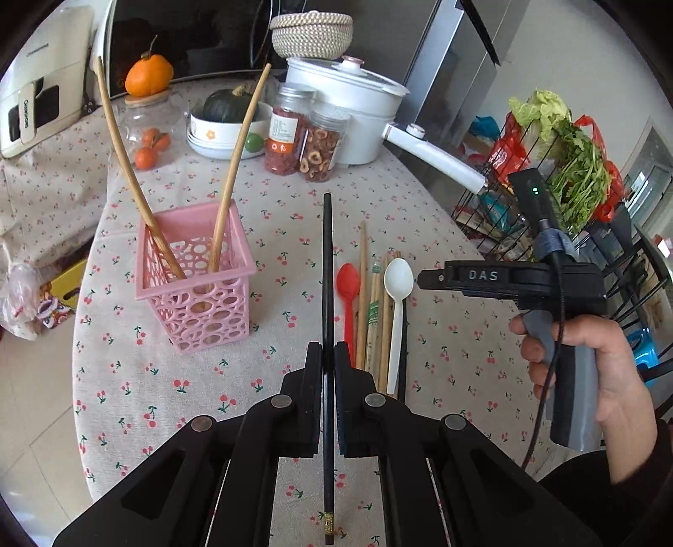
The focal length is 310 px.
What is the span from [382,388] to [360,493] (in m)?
0.102

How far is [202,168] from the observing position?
354mm

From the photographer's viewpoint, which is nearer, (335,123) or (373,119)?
(335,123)

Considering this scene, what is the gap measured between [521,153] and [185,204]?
62.0 cm

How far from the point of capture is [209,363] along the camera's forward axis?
202 millimetres

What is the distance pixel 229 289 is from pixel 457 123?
1.186 meters

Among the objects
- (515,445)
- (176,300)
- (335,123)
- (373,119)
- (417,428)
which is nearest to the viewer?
(417,428)

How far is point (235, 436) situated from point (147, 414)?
0.556 feet

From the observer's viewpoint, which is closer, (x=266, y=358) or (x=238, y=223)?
(x=238, y=223)

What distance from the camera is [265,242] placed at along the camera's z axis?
299mm

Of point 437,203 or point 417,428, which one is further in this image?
point 437,203

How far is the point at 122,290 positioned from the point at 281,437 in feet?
0.835

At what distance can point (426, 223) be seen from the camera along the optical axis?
16.50 inches

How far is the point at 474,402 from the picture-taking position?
0.235 meters

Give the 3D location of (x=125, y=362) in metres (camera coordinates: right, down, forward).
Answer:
(-0.183, 0.071, 0.173)

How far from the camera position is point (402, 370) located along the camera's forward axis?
0.240m

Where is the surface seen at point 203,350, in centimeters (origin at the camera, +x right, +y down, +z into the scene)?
(-11.2, 5.9, 20.6)

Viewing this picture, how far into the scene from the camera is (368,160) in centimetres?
46.1

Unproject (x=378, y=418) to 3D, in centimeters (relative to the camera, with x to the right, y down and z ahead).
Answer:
(1.4, 3.8, 6.5)

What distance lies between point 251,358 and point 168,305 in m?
0.097

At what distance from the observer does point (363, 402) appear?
71mm

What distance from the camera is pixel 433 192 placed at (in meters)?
1.167

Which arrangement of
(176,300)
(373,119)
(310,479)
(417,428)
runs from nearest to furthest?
(417,428), (176,300), (310,479), (373,119)
